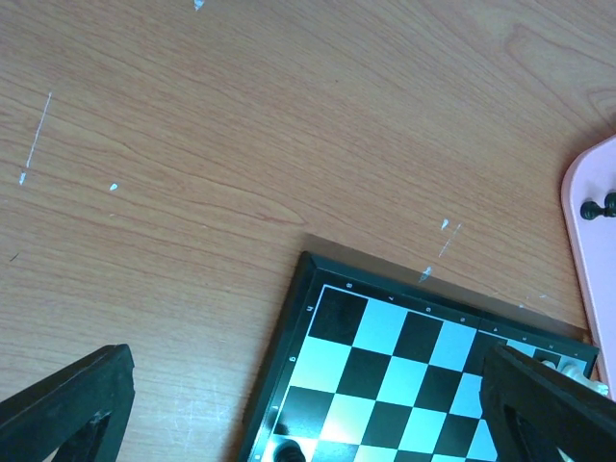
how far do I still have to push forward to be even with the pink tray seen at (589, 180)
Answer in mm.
226 mm or so.
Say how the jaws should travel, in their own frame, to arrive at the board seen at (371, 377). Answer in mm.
Approximately 42 mm to the right, 116 mm down and 110 mm forward.
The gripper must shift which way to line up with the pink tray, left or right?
From what I can see, right.
